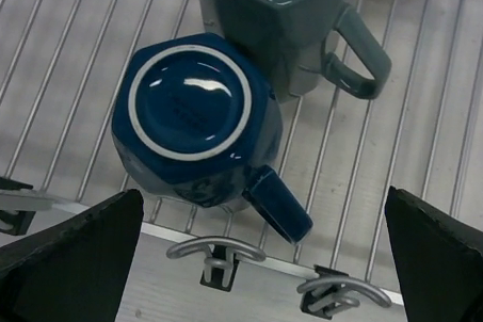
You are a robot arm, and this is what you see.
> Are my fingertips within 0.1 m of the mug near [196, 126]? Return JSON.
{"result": true}
